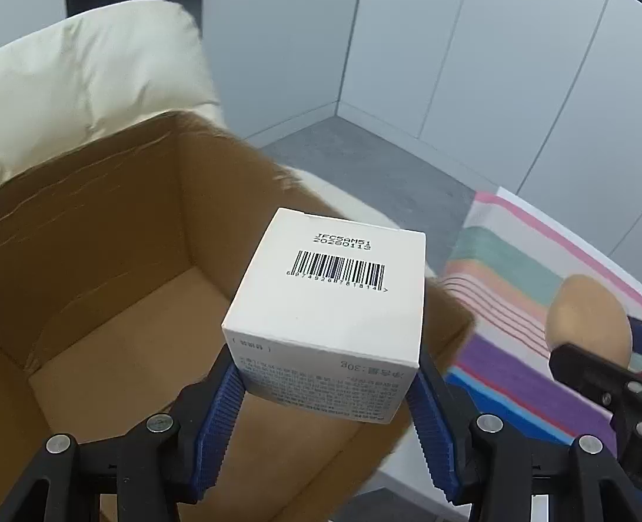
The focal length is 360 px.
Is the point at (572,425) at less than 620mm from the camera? yep
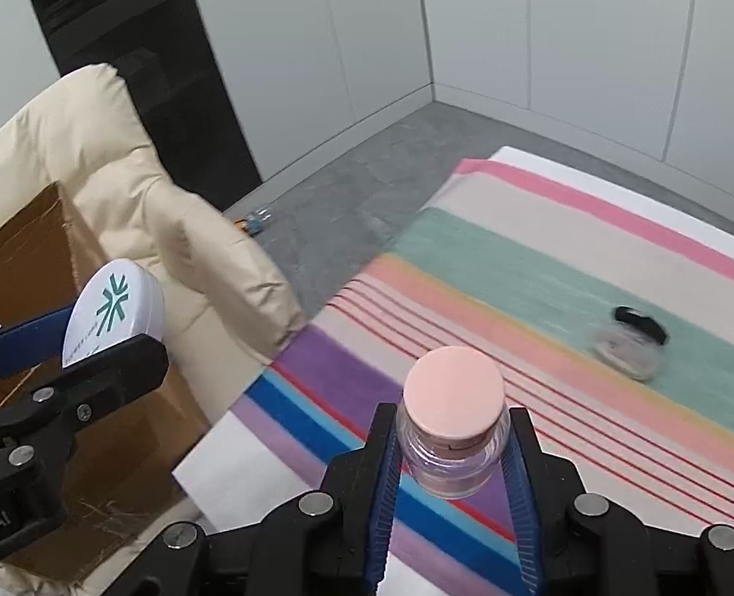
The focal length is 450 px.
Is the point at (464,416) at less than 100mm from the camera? yep
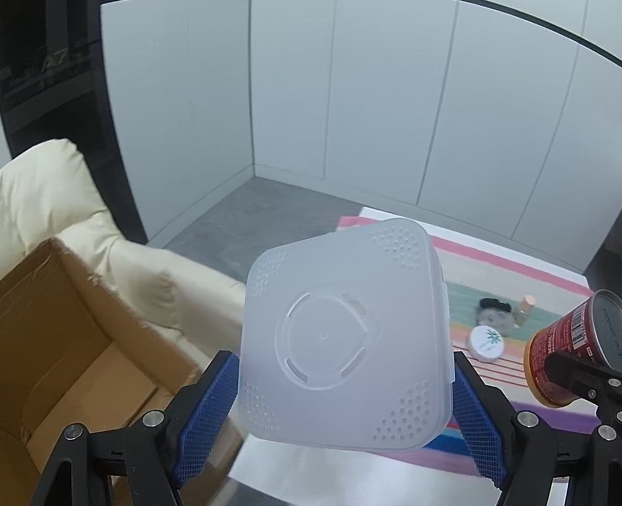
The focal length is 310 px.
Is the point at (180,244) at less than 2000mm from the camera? yep
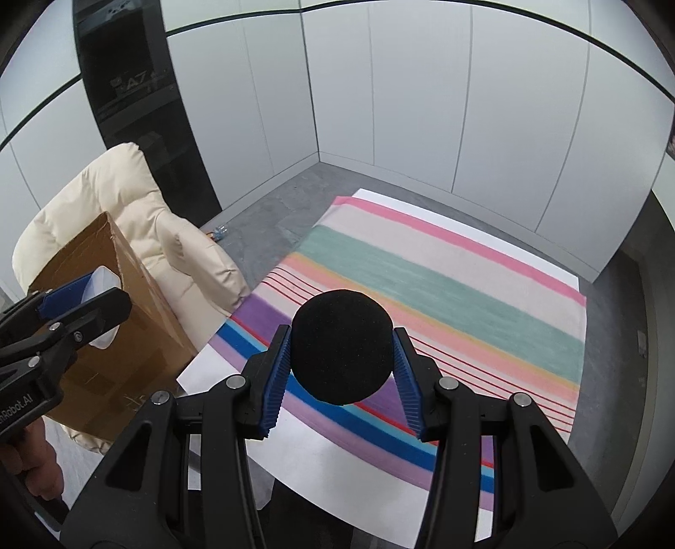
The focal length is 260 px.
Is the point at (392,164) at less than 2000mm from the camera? yep
